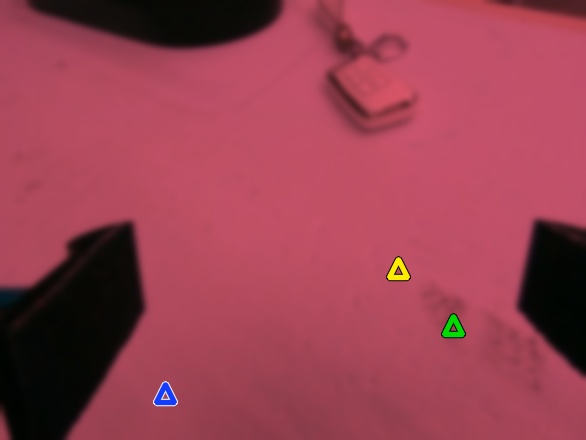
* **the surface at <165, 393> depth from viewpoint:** 6 inches.
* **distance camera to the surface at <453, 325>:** 6 inches.
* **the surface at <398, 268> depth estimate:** 7 inches.
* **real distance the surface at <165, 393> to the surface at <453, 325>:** 5 inches.
